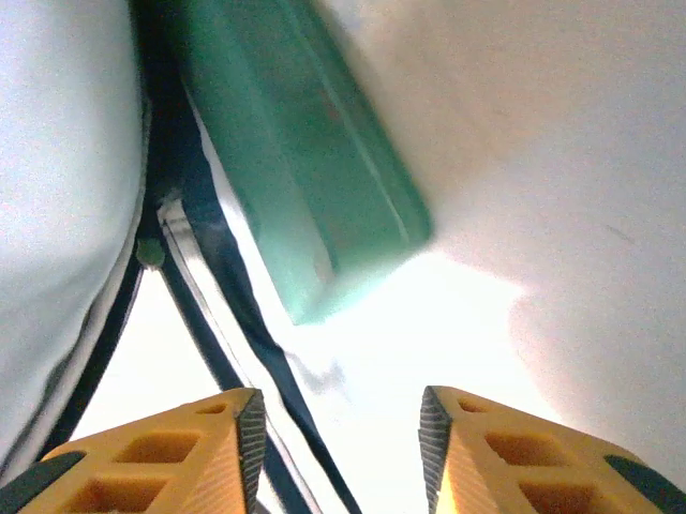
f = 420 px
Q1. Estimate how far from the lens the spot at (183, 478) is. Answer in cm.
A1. It's roughly 5.8 cm from the lens.

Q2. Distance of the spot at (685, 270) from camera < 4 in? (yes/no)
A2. yes

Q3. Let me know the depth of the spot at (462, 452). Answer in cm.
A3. It's about 6.8 cm away.

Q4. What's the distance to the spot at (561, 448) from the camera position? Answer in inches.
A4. Looks like 2.6 in.

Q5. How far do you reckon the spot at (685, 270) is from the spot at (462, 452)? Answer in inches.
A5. The distance is about 1.9 in.

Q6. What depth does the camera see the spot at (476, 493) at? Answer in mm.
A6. Estimated at 61 mm.

